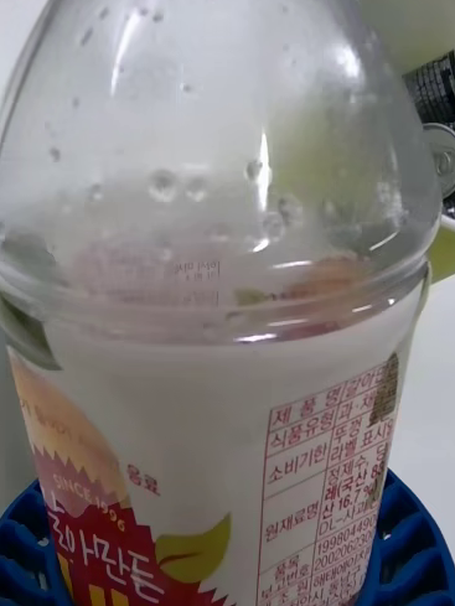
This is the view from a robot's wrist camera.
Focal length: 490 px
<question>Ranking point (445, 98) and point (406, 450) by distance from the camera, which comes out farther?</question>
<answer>point (406, 450)</answer>
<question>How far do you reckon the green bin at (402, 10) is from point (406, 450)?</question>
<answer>~367 millimeters</answer>
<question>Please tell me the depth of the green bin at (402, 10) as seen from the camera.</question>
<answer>~354 millimeters</answer>
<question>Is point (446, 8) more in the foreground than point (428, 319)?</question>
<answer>yep</answer>
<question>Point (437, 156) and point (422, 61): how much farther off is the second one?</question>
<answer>~60 millimeters</answer>
